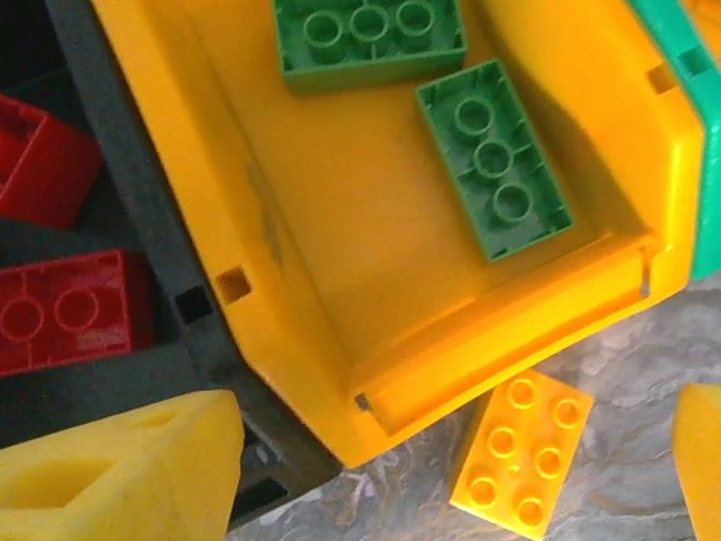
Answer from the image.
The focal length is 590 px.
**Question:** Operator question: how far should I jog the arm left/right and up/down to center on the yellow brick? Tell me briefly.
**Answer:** The move is 0.9 inches right and 3.2 inches down.

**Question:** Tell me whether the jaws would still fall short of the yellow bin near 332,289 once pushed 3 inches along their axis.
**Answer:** yes

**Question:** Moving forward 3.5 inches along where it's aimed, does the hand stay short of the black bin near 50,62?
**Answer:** yes

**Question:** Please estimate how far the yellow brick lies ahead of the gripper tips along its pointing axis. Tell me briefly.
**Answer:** Approximately 2.5 inches.

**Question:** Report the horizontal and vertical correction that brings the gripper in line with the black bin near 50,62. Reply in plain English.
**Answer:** 5.7 inches left and 1.0 inches up in the end effector's frame.

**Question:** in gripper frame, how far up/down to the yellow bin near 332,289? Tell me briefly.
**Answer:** Move the gripper 1.8 inches down.

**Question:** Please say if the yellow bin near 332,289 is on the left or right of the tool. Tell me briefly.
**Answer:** Left.

